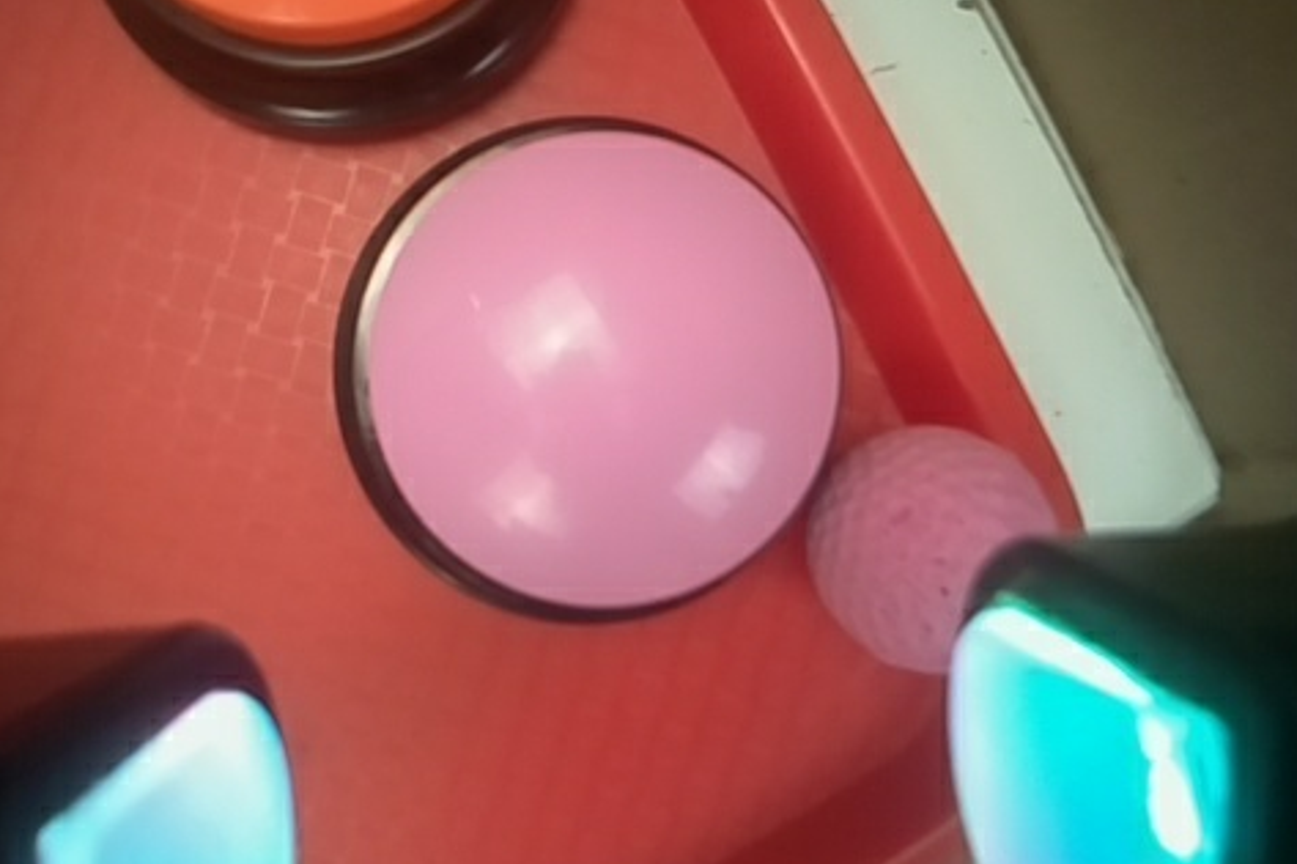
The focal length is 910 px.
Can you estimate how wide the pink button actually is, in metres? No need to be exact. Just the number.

0.07

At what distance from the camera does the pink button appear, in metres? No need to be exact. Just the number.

0.13

